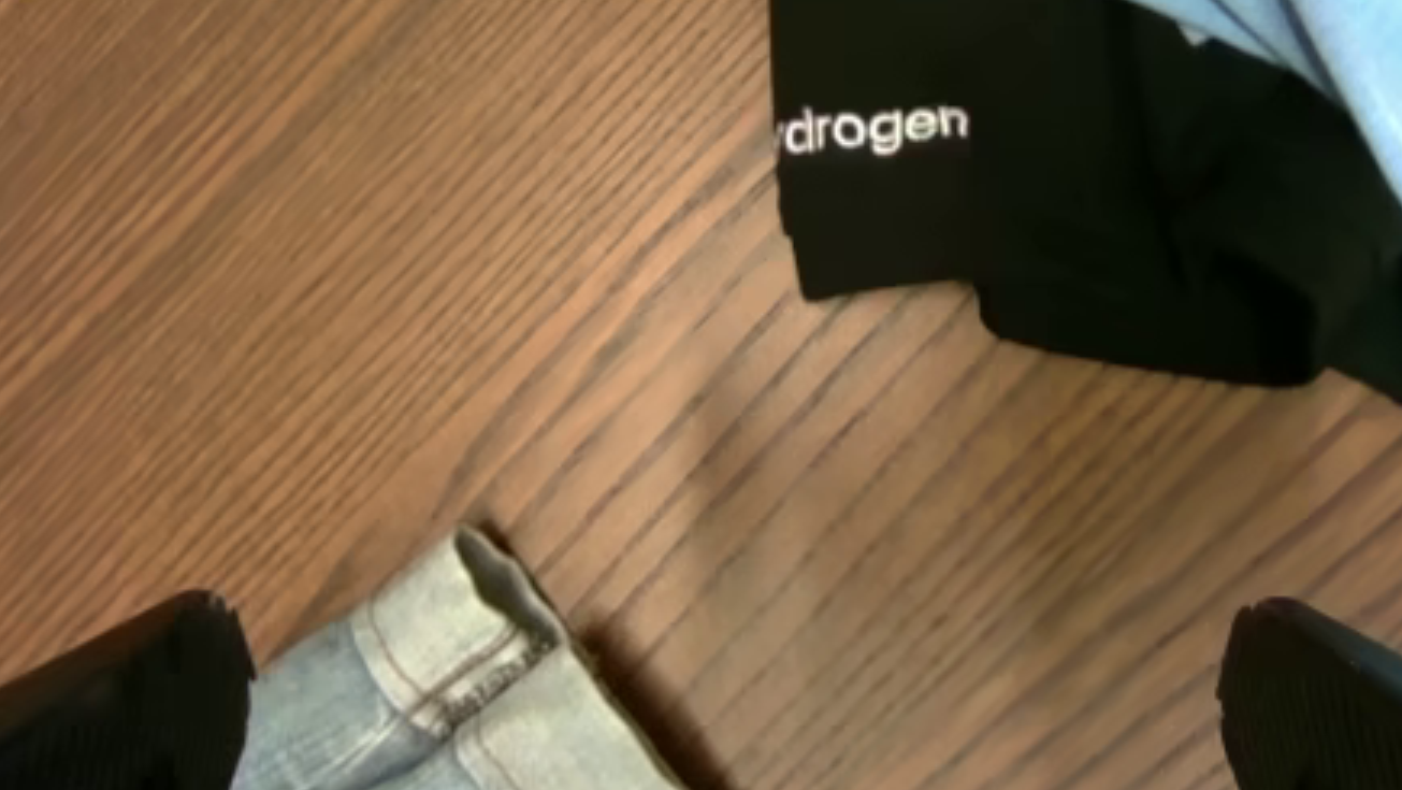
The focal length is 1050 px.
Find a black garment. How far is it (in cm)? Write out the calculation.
Pixel: (1161, 211)
Edge pixels: (982, 307), (1125, 4)
Apparent size = sqrt((1125 - 982)^2 + (307 - 4)^2) = 335 px
True size: about 6.9 cm
Distance = focal length * true size / apparent size = 1050 * 6.9 / 335 = 21.6 cm
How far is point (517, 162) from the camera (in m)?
0.249
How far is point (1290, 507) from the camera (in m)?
0.215
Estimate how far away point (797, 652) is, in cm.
23.1
